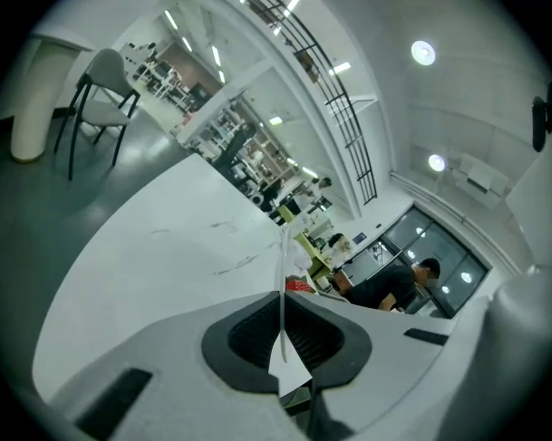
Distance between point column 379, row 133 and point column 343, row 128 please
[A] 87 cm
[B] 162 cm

B

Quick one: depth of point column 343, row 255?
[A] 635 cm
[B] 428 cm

B

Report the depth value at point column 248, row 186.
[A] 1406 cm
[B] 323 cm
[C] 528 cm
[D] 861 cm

B

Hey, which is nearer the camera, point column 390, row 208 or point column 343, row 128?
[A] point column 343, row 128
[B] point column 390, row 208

A

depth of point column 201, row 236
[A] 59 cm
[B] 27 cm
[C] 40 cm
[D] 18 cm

B

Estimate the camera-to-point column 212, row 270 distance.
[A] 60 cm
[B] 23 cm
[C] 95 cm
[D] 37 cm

B

